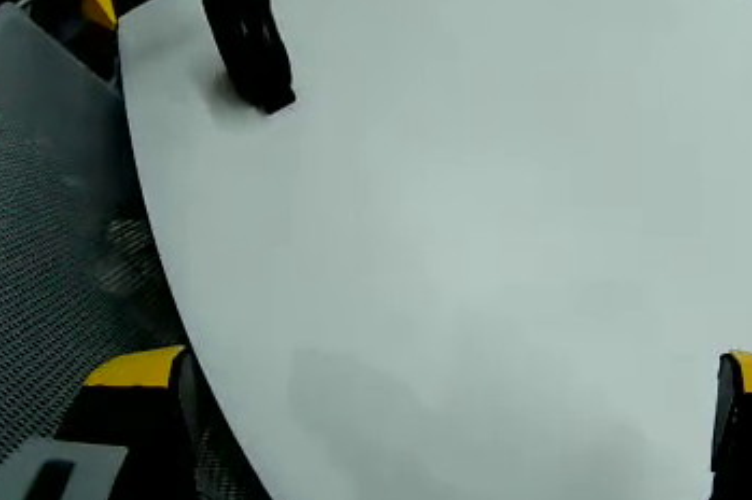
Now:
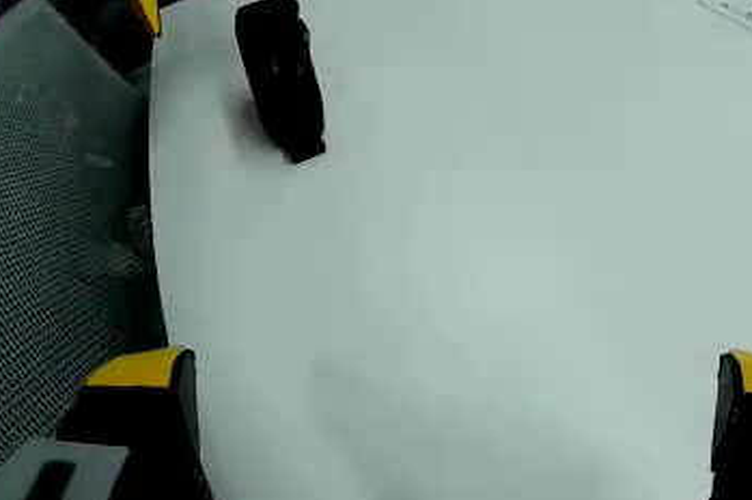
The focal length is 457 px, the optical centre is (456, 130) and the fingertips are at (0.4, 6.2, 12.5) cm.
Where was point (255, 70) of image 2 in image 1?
[224, 35]
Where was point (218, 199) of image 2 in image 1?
[201, 157]
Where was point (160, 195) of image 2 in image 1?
[145, 165]
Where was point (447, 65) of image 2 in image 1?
[397, 19]
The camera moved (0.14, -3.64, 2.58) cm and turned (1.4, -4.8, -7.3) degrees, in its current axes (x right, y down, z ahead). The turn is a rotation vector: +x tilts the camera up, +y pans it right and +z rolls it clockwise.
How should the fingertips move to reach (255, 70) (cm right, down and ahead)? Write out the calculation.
In image 1: (224, 35)
Lens distortion: too large to triangulate
Estimated depth ≈ 29.4 cm
Right of the camera ≈ -13.9 cm
Down from the camera ≈ -4.2 cm
From the fingertips = (right, down, depth) − fingertips = (-13.9, -4.2, 29.4) − (0.4, 6.2, 12.5) = (-14.3, -10.4, 16.9) cm
Between the fingers? no
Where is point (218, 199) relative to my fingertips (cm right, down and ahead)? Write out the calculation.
In image 1: (201, 157)
Lens distortion: too large to triangulate
Estimated depth ≈ 25.2 cm
Right of the camera ≈ -14.6 cm
Down from the camera ≈ 4.2 cm
From the fingertips = (right, down, depth) − fingertips = (-14.6, 4.2, 25.2) − (0.4, 6.2, 12.5) = (-15.0, -2.0, 12.7) cm
Between the fingers? no
